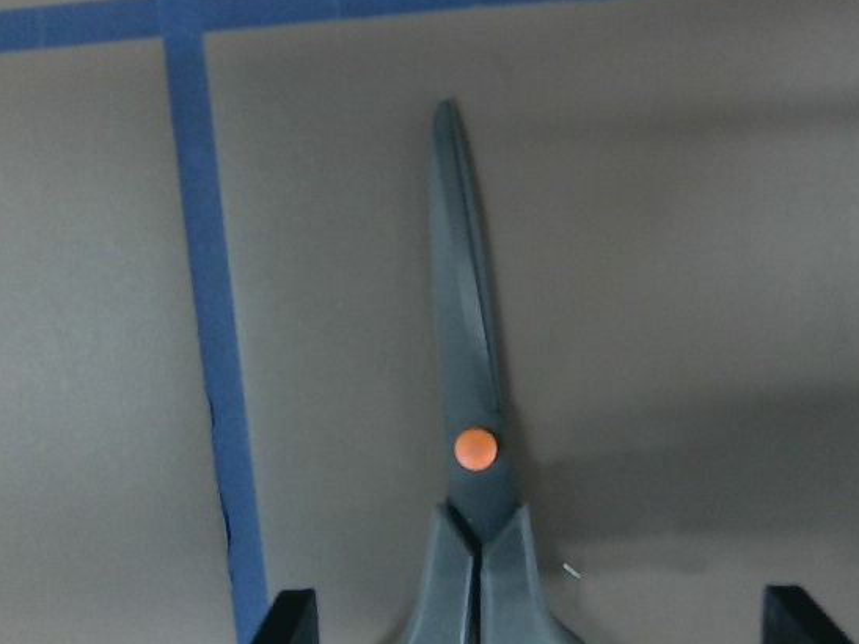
Prompt: What planar move lines the claw up with the scissors at (482, 632), no forward motion? Tell me briefly.
Response: Roughly 1.1 centimetres to the left and 1.6 centimetres down.

Prompt: What's the range from the camera to the scissors at (482, 632)? Tell me briefly.
Response: Roughly 18.0 centimetres.

